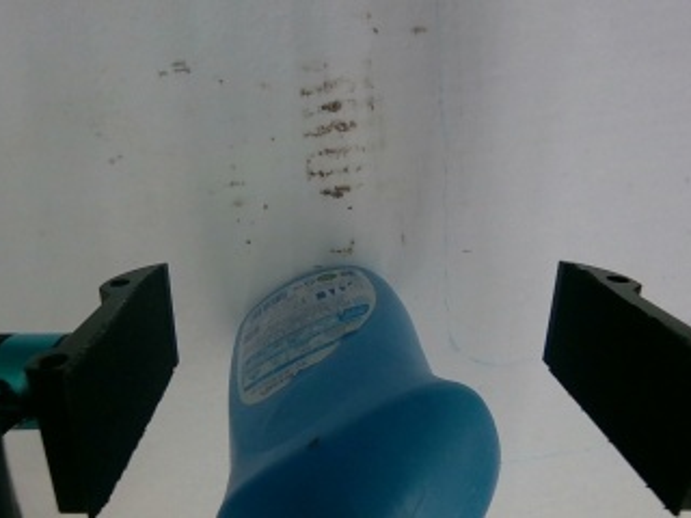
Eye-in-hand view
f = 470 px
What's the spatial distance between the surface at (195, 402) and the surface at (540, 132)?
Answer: About 25.7 cm
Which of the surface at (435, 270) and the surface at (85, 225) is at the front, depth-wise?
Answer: The surface at (85, 225)
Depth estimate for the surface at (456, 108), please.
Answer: About 26.4 cm
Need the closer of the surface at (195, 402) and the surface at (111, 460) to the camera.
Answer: The surface at (111, 460)
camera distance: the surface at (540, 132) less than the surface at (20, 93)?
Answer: No
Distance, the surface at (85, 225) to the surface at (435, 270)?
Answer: About 20.0 cm
